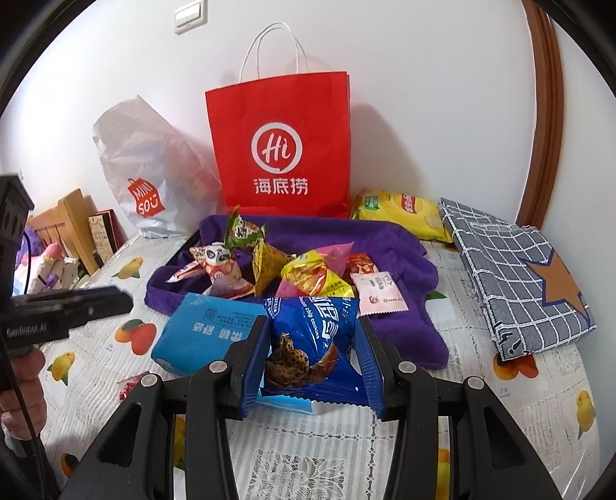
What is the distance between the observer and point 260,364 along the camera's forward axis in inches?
3.49

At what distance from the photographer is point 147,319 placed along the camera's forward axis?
26.8 centimetres

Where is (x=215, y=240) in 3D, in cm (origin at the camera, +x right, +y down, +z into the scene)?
(-17.3, -3.8, 39.7)

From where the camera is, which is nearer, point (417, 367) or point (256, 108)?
point (417, 367)

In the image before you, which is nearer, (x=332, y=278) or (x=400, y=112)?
(x=332, y=278)

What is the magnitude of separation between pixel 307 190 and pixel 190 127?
344mm

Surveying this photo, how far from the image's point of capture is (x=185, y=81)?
1.184 ft

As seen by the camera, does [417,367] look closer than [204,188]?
Yes

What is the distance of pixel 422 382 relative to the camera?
0.068 m

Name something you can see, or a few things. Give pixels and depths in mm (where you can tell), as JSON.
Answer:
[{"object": "fruit-print lace tablecloth", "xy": [308, 462]}, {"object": "blue box", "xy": [200, 334], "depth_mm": 184}, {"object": "blue cookie packet", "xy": [308, 339], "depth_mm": 103}, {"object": "soft toy", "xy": [48, 257]}, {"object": "white wall", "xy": [423, 96], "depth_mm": 337}, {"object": "purple towel", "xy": [392, 246], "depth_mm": 314}]

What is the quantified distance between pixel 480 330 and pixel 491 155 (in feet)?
1.280

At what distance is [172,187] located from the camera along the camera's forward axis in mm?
358

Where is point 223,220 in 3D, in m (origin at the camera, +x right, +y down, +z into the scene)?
(-0.166, -0.077, 0.416)

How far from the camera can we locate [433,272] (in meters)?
0.265

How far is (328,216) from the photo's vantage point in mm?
387

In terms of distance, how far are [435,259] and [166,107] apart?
66.4 cm

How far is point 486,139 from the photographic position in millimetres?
352

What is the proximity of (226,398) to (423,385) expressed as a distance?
0.066m
